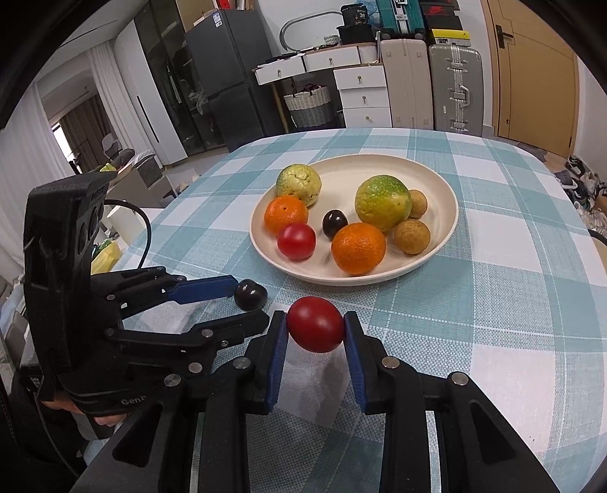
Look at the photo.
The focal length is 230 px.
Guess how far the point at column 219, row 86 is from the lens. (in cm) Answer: The point at column 219, row 86 sits about 170.8 centimetres away.
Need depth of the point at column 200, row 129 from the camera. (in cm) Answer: Somewhere near 244.7 centimetres.
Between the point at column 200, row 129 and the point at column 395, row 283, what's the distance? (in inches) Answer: I get 129.4 inches.
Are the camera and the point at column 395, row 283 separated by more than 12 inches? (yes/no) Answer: No.
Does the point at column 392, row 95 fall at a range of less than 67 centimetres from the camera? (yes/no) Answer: No.
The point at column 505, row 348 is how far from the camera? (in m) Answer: Maybe 0.113 metres.
